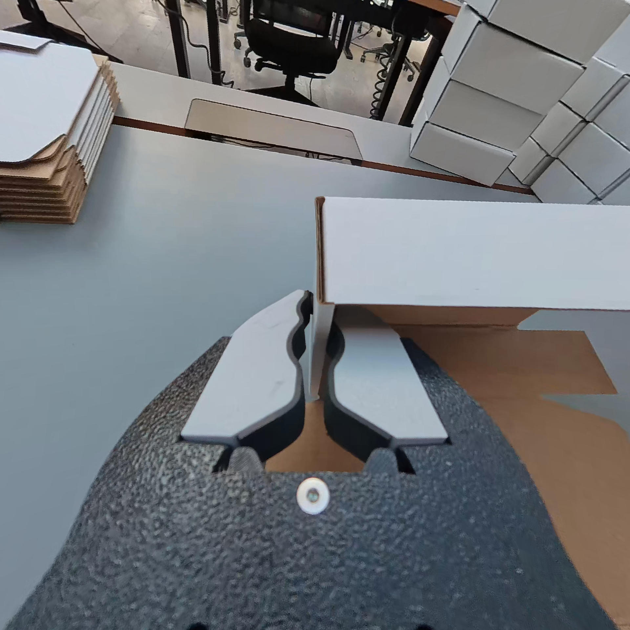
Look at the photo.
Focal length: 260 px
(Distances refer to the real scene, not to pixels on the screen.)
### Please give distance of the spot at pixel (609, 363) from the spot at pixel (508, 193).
12.6 in

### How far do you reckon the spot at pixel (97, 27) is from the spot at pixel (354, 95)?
84.3 in

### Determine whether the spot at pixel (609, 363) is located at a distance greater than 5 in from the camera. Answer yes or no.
yes

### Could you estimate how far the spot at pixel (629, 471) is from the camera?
6.1 in

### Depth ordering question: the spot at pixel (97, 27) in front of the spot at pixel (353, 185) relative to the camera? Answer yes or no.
no

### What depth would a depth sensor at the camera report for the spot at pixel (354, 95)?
99.7 in

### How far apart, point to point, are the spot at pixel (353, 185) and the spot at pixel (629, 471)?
14.5 in

